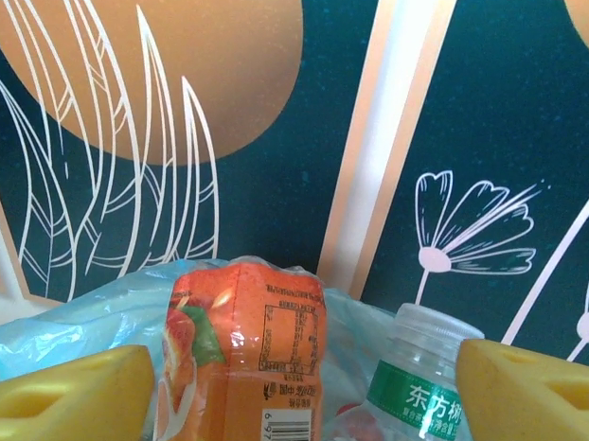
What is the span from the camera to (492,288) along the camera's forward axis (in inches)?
11.84

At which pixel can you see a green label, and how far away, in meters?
(418, 396), 0.155 meters

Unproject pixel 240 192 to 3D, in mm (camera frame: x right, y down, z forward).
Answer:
(-43, -22, 299)

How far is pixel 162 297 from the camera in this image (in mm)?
191

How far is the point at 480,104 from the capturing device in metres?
0.23

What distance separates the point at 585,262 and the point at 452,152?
136 millimetres

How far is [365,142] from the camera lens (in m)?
0.26

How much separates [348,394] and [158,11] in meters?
0.26

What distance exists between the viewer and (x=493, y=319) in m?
0.32

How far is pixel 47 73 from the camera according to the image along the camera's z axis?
0.913 ft

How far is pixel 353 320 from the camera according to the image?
208 mm

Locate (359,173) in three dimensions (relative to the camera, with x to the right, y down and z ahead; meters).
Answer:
(0.047, -0.034, 0.273)

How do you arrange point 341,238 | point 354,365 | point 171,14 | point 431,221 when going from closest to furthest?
point 354,365 < point 171,14 < point 431,221 < point 341,238

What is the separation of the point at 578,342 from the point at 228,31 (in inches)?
14.46

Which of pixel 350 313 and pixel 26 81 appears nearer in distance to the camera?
pixel 350 313

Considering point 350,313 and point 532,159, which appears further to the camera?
point 532,159

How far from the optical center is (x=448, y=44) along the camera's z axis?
0.22 meters

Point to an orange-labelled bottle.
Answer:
(242, 362)

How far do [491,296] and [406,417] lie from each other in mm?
190
